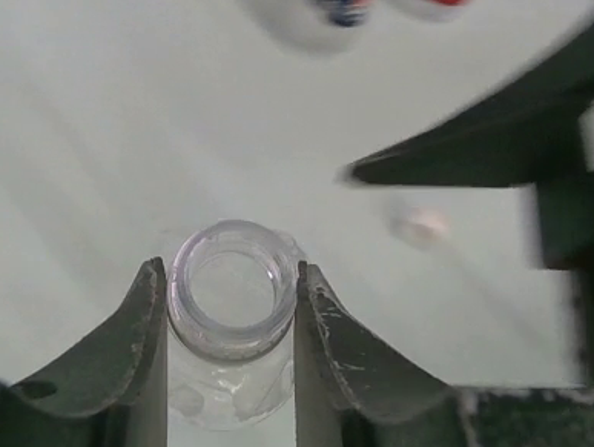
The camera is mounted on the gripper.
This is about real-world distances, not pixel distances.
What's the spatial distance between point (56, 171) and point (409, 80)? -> approx. 30.2 cm
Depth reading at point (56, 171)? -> approx. 43.3 cm
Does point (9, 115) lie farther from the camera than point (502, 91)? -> yes
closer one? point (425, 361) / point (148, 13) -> point (425, 361)
